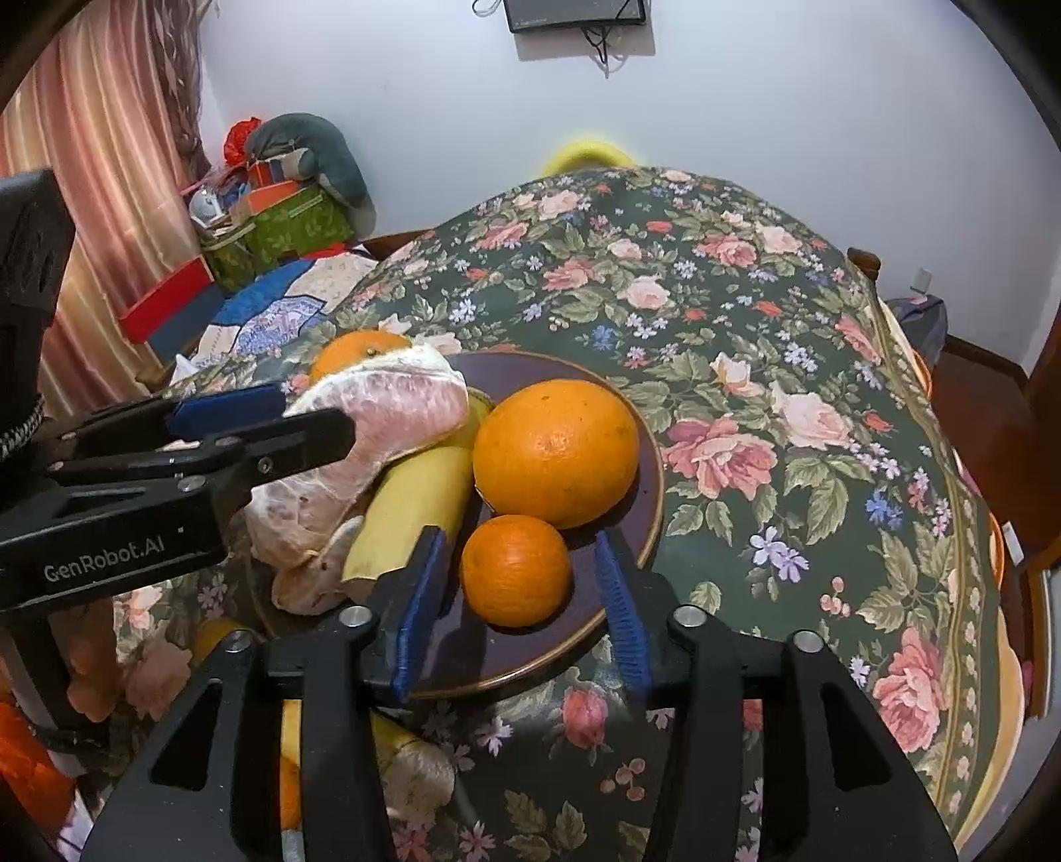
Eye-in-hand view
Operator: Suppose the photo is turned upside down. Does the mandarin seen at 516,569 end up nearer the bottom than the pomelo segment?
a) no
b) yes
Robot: a) no
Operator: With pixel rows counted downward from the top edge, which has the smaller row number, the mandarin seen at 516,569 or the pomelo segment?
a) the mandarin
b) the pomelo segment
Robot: b) the pomelo segment
